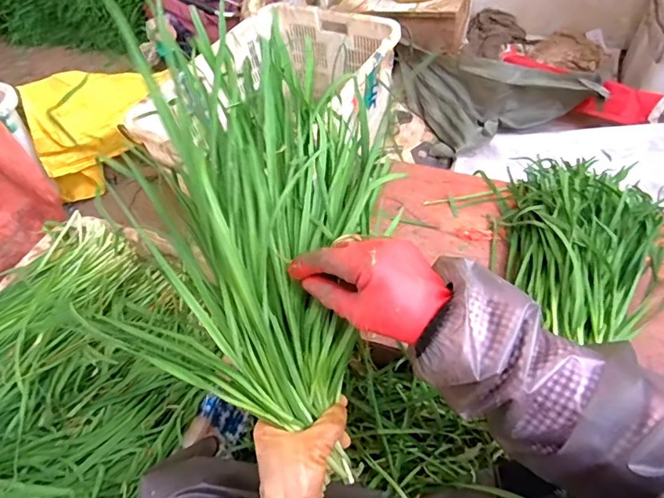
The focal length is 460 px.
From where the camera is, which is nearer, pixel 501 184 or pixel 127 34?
pixel 501 184

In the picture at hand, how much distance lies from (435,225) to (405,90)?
880mm

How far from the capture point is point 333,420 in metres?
0.430

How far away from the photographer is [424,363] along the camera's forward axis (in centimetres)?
36.1

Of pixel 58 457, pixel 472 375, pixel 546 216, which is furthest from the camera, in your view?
pixel 546 216

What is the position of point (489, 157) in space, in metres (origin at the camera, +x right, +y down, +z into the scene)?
(0.487, -0.284, 1.414)

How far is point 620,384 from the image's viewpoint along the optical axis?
0.345 metres

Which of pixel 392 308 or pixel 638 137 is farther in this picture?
pixel 638 137

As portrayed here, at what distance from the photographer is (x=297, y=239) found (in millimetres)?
443

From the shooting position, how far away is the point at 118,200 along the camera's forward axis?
4.594 feet

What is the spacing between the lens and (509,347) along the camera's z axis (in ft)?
1.116

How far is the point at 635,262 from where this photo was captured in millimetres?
740

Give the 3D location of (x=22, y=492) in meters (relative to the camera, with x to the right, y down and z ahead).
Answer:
(-0.385, 0.303, 0.570)

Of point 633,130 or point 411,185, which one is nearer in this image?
point 411,185

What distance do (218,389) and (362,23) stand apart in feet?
3.979

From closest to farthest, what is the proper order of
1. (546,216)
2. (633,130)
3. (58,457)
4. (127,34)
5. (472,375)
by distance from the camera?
(472,375), (58,457), (546,216), (633,130), (127,34)

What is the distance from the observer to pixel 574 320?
0.630m

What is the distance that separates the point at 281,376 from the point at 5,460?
45.2 centimetres

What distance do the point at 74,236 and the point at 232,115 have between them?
1.863 ft

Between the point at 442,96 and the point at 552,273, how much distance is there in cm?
98.3

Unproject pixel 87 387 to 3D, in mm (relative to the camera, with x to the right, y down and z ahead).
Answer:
(-371, 208, 691)

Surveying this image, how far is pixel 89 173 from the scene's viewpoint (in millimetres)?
1340

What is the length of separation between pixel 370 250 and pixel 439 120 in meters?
1.221
